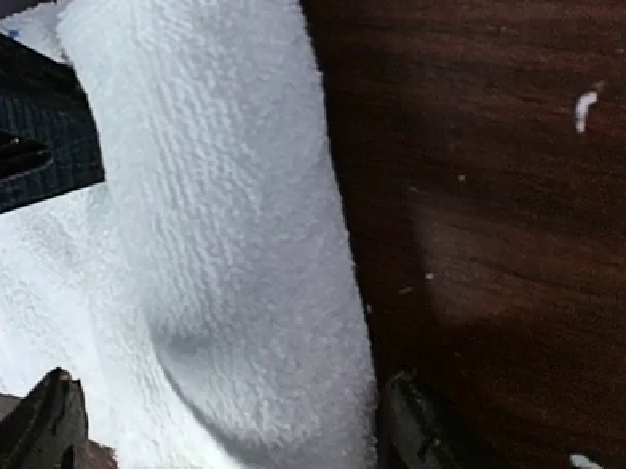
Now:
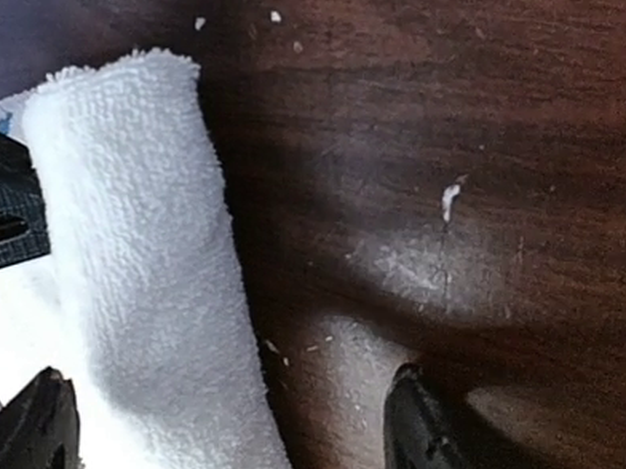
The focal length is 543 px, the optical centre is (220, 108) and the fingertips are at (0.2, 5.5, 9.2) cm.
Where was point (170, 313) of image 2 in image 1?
[282, 249]
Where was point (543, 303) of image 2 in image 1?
out of view
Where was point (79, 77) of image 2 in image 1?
out of view
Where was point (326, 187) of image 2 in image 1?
[438, 97]
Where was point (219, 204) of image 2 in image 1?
[324, 117]
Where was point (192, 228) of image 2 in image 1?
[306, 141]
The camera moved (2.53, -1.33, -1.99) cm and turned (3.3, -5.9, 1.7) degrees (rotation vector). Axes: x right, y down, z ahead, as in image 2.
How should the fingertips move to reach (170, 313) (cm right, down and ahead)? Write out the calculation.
Same point in image 1: (282, 249)
Lens distortion: small
Without the rotation = (282, 249) rotated by (-3.3, 5.9, -1.7) degrees = (346, 283)
Shift in x = 346 - 170 = 176 px
Pixels from centre = 346 - 220 = 126 px
Depth = (focal length × move right - pixels from centre × move ahead) / shift = (543 × 2.53 - 126 × (-1.99)) / 176 = (1373.79 - (-250.74)) / 176 = 1624.53 / 176 = 9.2 cm
Right of the camera ≈ -0.9 cm
Down from the camera ≈ 3.7 cm
From the fingertips = (right, down, depth) - fingertips = (-0.9, 3.7, 9.2) - (0.2, 5.5, 9.2) = (-1.1, -1.8, 0.0) cm
Between the fingers? maybe
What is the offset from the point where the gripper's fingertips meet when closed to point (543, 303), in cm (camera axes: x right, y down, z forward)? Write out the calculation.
Same point in image 1: out of view, so can't triangulate
Depth by eye ≈ 7.4 cm
Right of the camera ≈ 5.3 cm
Down from the camera ≈ 3.2 cm
From the fingertips = (right, down, depth) - fingertips = (5.3, 3.2, 7.4) - (0.2, 5.5, 9.2) = (5.1, -2.3, -1.8) cm
Between the fingers? no
